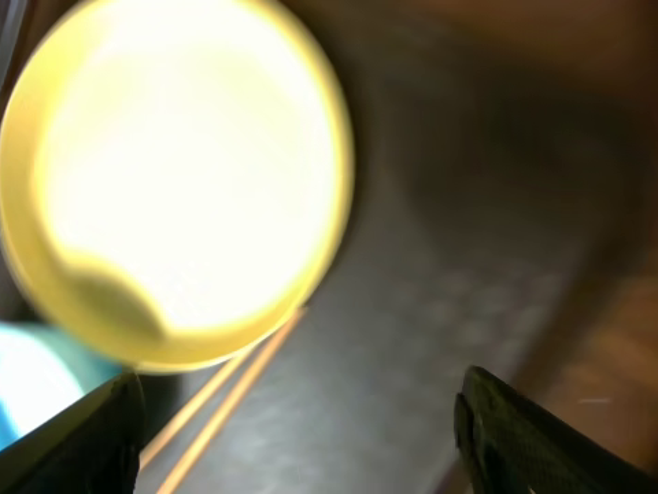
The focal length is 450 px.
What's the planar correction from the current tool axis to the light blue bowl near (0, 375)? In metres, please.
left 0.170 m and down 0.104 m
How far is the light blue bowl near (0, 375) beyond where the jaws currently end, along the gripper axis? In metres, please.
0.128 m
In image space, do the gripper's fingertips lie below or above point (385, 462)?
above
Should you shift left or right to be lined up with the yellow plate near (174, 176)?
left
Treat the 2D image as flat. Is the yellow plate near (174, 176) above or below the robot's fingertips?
above
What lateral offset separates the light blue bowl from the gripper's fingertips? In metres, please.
left 0.170 m
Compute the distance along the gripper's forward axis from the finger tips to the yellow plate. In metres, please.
0.152 m
